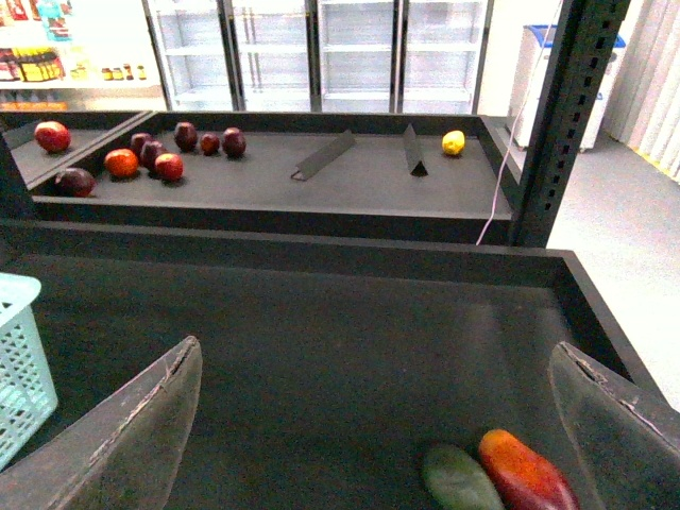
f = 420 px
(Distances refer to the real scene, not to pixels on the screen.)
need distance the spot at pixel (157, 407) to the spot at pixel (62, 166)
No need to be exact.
124 cm
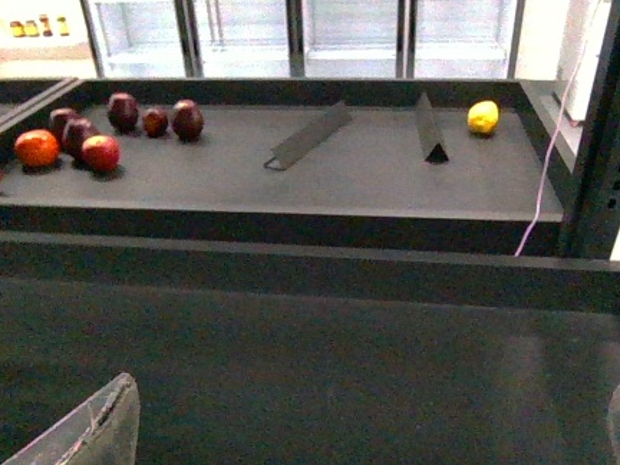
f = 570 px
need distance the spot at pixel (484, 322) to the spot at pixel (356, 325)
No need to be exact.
17 cm
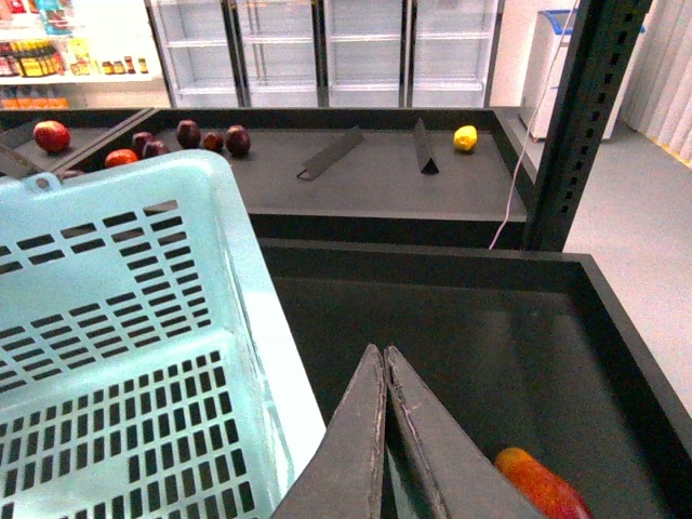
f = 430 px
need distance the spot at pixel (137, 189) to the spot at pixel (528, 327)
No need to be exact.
62 cm
